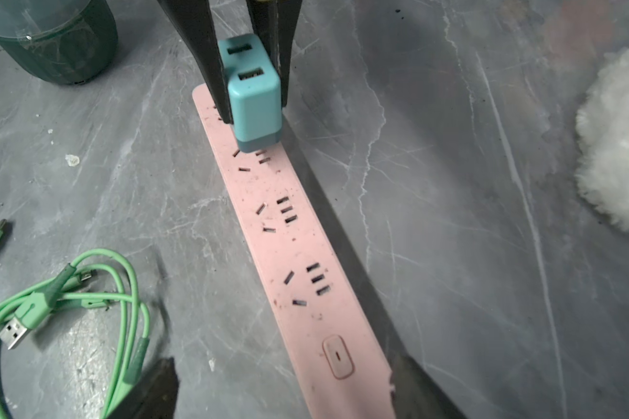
**Question:** In the photo, is the cordless meat grinder right or left of the teal plug adapter?
**Answer:** left

**Question:** Would the gripper miss the pink power strip by more than 2 inches if it went straight ahead? (Y/N)
**Answer:** N

**Question:** Picture-wise, does getting the cordless meat grinder to the pink power strip require moving it down or up?
**Answer:** down

**Question:** Answer up or down. In the frame, which way is the pink power strip from the teal plug adapter?
**Answer:** down

**Question:** Would the fingertips overshoot the pink power strip if the gripper advanced 2 inches? (Y/N)
**Answer:** N

